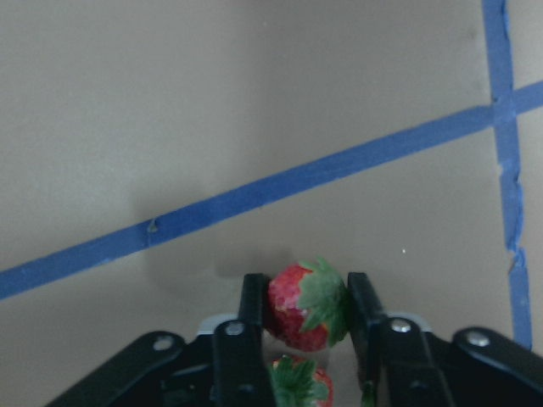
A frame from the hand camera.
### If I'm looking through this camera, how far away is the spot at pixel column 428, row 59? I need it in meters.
0.143 m.

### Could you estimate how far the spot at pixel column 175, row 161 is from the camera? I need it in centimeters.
13.6 cm.

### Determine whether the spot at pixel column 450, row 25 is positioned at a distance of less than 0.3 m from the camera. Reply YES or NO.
YES.

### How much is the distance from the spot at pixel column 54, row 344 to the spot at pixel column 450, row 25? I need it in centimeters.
18.5 cm.

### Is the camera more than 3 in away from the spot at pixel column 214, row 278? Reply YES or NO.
YES.

